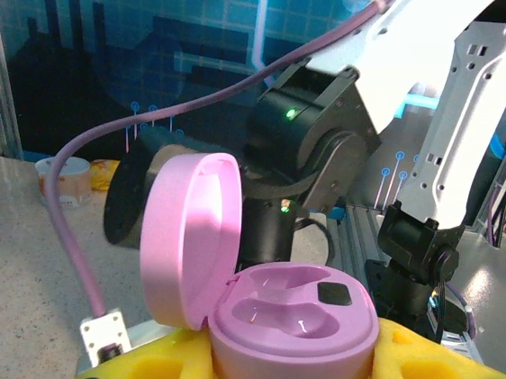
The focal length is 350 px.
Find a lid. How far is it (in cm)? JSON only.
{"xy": [181, 293], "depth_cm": 6.8}
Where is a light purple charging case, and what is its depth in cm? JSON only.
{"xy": [293, 353], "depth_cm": 6.7}
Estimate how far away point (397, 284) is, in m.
0.430
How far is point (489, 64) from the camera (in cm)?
30.9
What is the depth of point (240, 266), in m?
0.229
